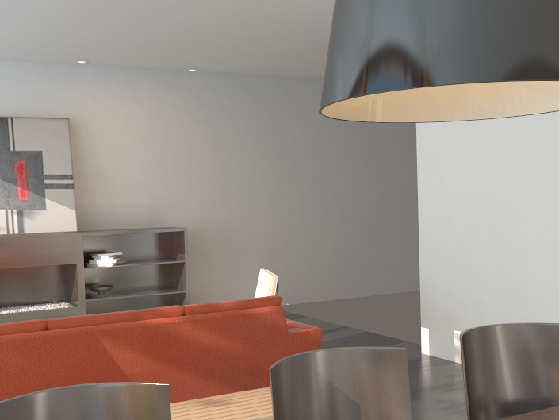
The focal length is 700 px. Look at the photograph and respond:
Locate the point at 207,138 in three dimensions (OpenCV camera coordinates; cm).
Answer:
(-95, -94, 923)

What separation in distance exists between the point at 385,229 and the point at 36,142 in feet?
17.1

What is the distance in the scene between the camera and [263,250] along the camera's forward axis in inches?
379

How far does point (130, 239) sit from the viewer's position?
28.1 feet

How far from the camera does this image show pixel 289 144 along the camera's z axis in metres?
9.84

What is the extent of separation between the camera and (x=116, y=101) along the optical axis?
8653mm

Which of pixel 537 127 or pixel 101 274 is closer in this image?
pixel 537 127

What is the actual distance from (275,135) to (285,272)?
191cm

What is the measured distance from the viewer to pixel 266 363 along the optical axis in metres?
4.22

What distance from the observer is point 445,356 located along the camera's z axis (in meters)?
6.21

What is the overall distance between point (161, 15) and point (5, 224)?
3031 millimetres

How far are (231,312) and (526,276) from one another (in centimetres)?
254

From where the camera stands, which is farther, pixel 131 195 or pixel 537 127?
pixel 131 195

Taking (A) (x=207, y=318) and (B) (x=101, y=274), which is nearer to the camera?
(A) (x=207, y=318)

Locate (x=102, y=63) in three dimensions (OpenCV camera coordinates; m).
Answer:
(-2.10, -1.74, 8.35)

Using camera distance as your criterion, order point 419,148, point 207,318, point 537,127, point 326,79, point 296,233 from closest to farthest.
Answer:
point 326,79 → point 207,318 → point 537,127 → point 419,148 → point 296,233

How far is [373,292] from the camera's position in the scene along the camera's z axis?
10.5 meters

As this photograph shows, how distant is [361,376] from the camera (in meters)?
2.17

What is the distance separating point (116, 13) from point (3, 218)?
282cm

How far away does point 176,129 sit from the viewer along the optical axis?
29.6 feet

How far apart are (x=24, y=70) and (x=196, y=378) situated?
5463 mm

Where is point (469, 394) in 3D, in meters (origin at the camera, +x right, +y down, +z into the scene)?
(0.62, 0.61, 2.31)

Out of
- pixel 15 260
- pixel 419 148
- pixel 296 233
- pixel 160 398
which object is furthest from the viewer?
pixel 296 233
